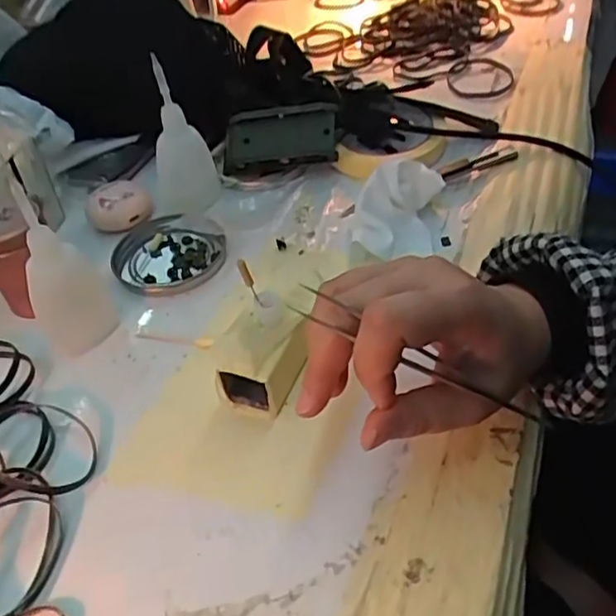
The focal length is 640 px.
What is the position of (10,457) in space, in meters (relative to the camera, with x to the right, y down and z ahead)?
(-0.160, 0.080, 0.347)

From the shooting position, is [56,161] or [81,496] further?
[56,161]

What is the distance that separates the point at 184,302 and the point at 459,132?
0.255 m

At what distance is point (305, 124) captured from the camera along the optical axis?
0.504m

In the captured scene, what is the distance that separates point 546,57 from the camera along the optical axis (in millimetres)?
614

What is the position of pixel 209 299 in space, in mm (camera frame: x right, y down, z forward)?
(-64, -6, 419)

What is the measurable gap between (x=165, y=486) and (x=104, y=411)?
0.207ft

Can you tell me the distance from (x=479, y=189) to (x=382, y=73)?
21.4 centimetres

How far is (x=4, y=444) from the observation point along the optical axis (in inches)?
13.74

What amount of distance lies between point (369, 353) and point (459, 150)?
31.1cm

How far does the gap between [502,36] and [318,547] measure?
1.856ft

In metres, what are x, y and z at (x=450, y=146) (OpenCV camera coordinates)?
(0.113, -0.128, 0.508)

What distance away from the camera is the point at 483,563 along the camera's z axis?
0.278 m

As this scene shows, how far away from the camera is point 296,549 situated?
0.958ft

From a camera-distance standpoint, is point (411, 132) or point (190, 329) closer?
point (190, 329)

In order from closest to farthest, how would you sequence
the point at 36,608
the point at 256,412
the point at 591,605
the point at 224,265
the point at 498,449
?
the point at 36,608
the point at 498,449
the point at 256,412
the point at 224,265
the point at 591,605

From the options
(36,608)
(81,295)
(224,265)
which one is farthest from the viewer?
(224,265)

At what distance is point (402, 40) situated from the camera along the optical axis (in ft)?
2.130

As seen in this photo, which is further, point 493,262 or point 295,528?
point 493,262

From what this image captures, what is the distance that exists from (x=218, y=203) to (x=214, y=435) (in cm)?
21.0

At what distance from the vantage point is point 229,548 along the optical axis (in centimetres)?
29.5

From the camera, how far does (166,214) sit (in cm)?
48.3

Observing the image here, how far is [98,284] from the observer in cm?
40.2
